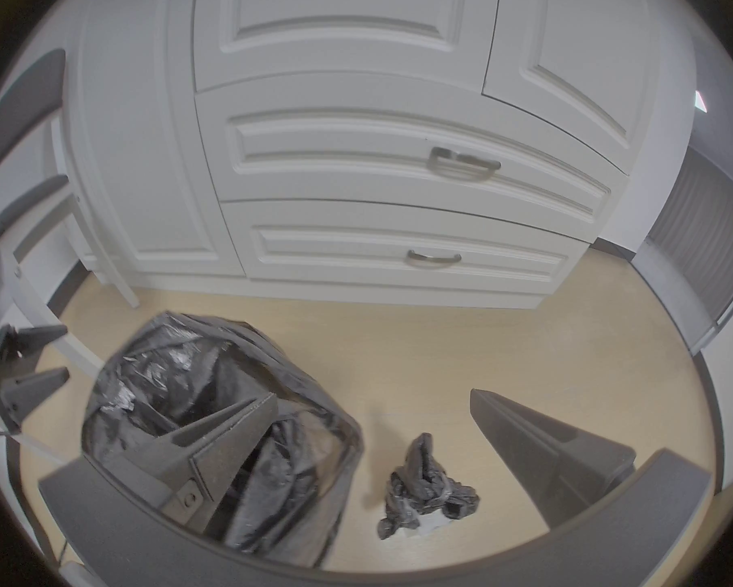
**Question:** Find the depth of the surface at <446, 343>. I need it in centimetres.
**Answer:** 45.4 centimetres.

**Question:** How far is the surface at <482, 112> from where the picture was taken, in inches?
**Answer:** 8.1 inches.

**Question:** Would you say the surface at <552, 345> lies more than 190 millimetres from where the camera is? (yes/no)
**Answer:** Yes.

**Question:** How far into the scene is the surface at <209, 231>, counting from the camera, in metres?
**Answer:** 0.348 metres.

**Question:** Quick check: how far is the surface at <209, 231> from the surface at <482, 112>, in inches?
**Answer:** 20.0 inches.

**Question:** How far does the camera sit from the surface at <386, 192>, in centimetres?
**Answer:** 30.5 centimetres.

